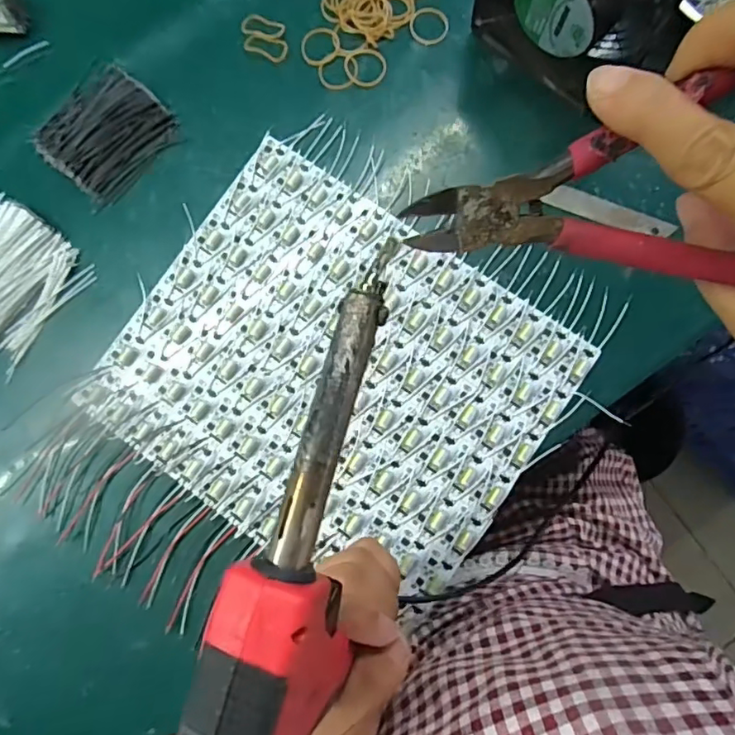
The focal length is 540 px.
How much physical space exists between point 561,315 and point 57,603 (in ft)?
1.338

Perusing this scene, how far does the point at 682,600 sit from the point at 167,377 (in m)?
0.484

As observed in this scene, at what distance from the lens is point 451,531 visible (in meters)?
0.367

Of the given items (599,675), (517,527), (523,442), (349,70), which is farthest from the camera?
(517,527)

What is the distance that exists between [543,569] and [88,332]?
0.398 m

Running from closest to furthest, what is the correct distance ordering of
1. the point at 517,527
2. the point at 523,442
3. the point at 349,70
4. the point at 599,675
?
the point at 599,675
the point at 523,442
the point at 349,70
the point at 517,527

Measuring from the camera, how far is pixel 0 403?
0.402 meters

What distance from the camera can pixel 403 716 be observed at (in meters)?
0.284

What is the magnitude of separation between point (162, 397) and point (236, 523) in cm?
10.5

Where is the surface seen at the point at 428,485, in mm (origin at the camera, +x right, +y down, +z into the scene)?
(42, 81, 371)

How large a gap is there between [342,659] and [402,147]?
0.338m

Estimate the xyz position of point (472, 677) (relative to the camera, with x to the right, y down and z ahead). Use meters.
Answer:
(0.053, 0.156, 0.273)

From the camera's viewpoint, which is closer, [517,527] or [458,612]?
[458,612]

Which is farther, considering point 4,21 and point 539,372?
point 4,21

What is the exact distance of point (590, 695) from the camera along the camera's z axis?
0.737 feet

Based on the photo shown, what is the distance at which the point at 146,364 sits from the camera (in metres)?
0.395

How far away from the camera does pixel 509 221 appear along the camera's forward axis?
0.174 metres

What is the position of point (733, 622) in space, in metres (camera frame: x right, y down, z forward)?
(0.661, 0.461, 0.965)

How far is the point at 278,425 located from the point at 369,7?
1.056ft

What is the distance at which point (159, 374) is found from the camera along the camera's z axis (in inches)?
15.50

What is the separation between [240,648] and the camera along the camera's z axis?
0.490ft

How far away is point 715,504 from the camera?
100.3 centimetres

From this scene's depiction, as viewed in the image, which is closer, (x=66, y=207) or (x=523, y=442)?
(x=523, y=442)
